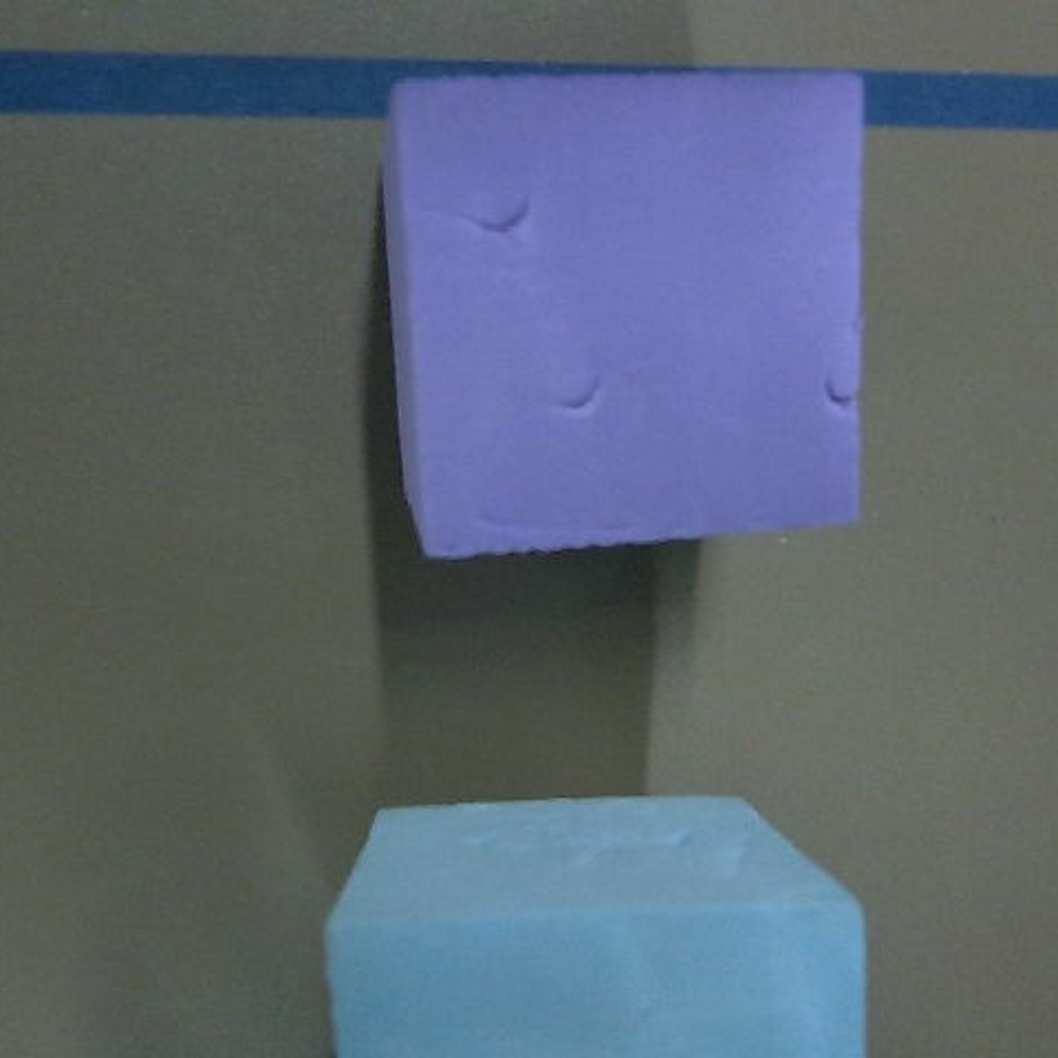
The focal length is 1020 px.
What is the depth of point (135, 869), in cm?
19.8
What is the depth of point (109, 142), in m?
0.174
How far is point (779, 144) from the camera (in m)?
0.131
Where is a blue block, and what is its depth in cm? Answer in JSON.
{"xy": [616, 926], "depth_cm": 11.5}
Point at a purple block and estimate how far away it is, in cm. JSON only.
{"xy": [624, 247], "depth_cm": 13.0}
